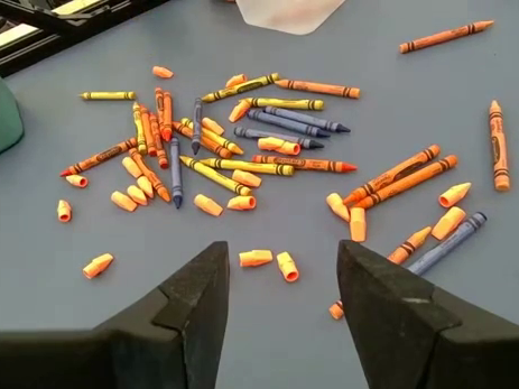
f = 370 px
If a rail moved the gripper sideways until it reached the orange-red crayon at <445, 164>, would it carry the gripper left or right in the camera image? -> right
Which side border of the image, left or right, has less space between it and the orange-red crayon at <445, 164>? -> right
